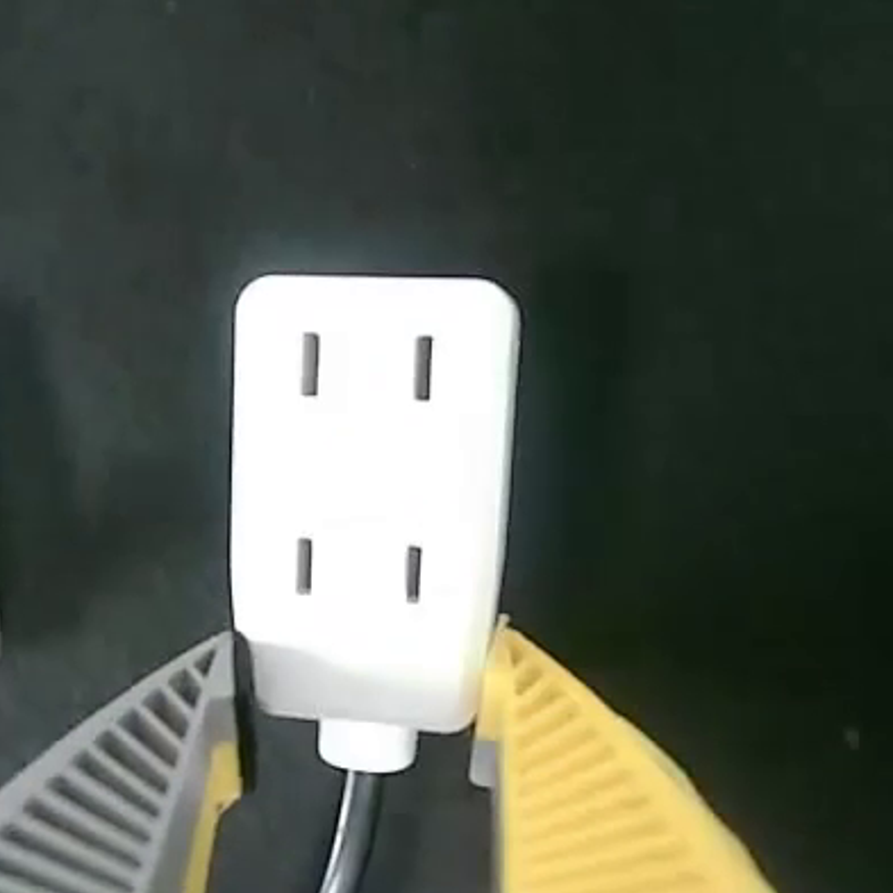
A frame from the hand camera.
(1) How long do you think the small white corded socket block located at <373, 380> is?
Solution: 5.4 centimeters
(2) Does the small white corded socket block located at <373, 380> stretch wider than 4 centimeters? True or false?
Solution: false
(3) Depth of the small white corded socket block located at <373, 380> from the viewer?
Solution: 10.8 centimeters
